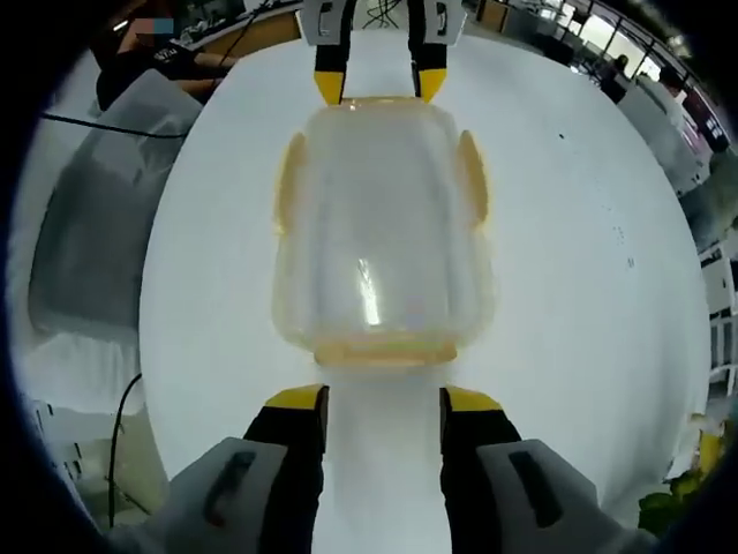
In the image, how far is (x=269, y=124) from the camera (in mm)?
245

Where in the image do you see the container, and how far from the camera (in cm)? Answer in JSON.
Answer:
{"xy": [379, 218], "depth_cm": 20.1}

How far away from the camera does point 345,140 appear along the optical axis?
22.9 cm

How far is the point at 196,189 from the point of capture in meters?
0.218

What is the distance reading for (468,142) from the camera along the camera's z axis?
0.230 metres

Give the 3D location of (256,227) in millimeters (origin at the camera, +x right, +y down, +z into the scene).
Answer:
(-112, -49, 201)

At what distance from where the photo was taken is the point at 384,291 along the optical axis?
18.4cm

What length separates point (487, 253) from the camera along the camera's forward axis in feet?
0.630

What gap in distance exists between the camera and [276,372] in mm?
167

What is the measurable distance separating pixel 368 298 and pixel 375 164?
0.131m

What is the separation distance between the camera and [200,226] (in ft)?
0.668

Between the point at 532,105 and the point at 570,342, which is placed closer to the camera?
the point at 570,342

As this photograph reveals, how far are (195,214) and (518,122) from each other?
0.428 metres

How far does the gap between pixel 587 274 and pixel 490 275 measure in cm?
12.6

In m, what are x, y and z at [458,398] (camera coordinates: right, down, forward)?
(0.034, 0.051, 0.092)

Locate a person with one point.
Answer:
(162, 65)

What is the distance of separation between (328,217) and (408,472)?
0.220m

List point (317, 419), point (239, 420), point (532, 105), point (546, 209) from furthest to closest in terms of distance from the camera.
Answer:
point (532, 105) > point (546, 209) > point (239, 420) > point (317, 419)

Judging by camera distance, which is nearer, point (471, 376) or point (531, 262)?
point (471, 376)
